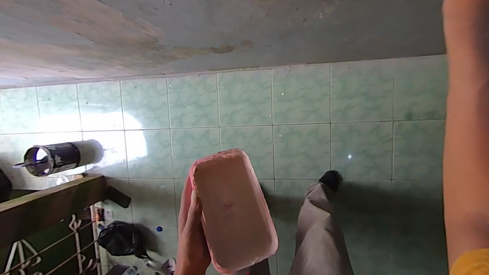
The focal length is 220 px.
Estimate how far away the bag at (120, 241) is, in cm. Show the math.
Endpoints: (97, 240), (145, 240)
Real size ≈ 29.1 cm
Apparent size = 145 - 97 = 48 px
Depth = focal length × real size / apparent size = 220 × 29.1 / 48 = 133.4 cm
